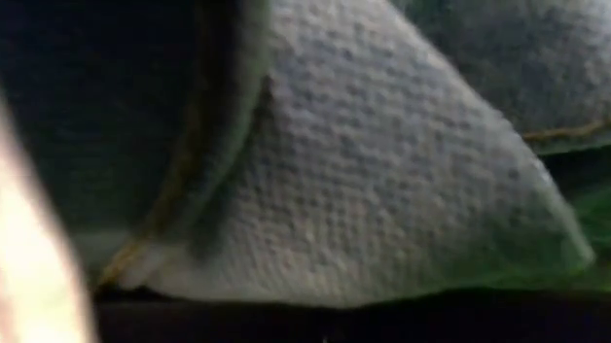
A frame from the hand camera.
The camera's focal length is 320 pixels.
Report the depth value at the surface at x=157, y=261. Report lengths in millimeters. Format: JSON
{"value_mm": 72}
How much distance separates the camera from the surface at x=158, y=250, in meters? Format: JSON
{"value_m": 0.070}
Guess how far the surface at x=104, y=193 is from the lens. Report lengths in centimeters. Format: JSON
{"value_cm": 6.7}
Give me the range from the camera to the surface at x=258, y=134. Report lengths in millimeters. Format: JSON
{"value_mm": 59}
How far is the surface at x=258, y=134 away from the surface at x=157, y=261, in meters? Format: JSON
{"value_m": 0.040}
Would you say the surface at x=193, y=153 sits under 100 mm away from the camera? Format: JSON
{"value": true}
